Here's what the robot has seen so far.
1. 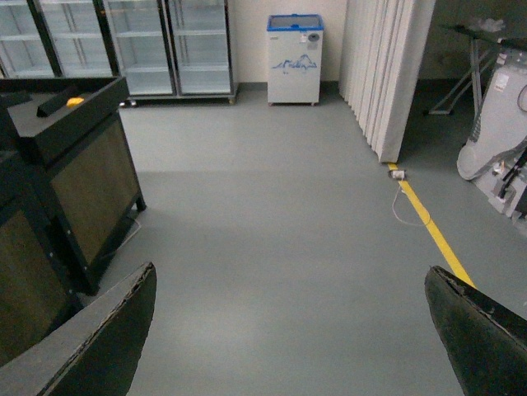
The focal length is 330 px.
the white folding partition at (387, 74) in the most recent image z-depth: 191.1 cm
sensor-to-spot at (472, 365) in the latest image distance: 8.1 cm
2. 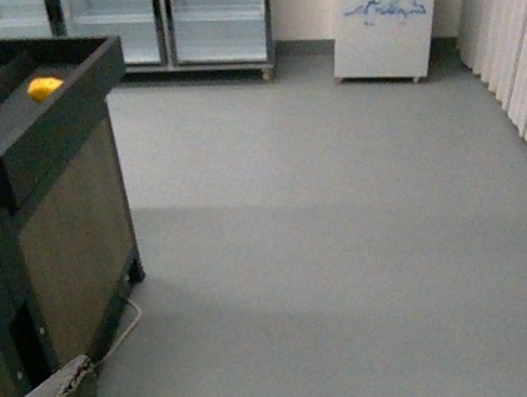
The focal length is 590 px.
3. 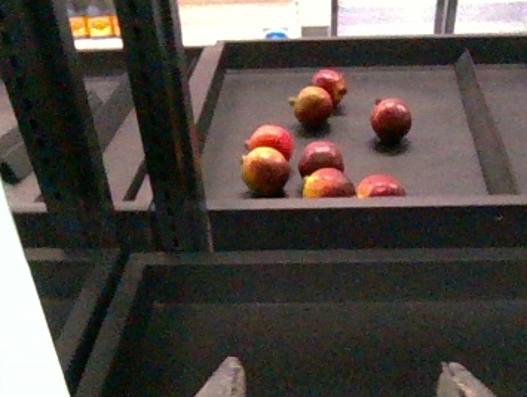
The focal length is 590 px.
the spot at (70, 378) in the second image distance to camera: 8.9 cm
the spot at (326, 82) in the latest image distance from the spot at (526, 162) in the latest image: 43.7 cm
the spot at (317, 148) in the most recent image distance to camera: 100.4 cm
